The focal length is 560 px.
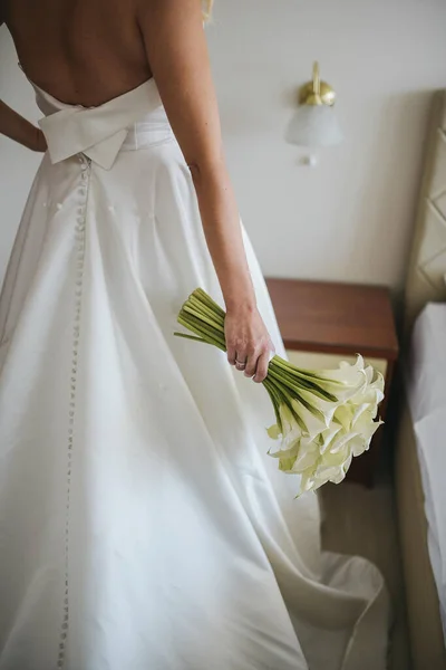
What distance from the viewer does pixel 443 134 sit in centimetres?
153

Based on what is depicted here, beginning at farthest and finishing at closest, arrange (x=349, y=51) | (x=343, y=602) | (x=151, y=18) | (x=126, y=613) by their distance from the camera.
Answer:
(x=349, y=51)
(x=343, y=602)
(x=126, y=613)
(x=151, y=18)

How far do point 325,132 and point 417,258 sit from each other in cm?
48

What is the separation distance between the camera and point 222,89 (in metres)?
1.64

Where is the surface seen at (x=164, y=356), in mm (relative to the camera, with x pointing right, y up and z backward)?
(-106, -39, -1014)

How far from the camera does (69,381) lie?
0.98m

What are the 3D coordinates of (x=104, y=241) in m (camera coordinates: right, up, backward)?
(-0.21, 0.17, -1.01)

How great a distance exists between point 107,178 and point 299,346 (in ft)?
2.56

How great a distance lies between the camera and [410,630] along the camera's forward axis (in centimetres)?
125

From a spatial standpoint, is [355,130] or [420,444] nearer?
[420,444]

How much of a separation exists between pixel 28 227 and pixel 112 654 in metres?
0.79

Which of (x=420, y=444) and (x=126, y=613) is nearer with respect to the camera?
(x=126, y=613)

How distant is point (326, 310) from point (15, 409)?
3.34 ft

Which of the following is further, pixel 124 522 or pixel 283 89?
pixel 283 89

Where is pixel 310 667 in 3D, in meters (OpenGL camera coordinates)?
(0.19, -0.72, -1.20)

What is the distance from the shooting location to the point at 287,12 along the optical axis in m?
1.52

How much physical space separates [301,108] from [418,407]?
0.86m

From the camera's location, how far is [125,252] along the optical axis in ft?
3.25

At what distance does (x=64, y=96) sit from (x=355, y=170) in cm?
101

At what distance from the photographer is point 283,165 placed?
172 centimetres

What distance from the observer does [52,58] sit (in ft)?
3.00

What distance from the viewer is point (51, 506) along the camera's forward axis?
99 centimetres

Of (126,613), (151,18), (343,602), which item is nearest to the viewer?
(151,18)
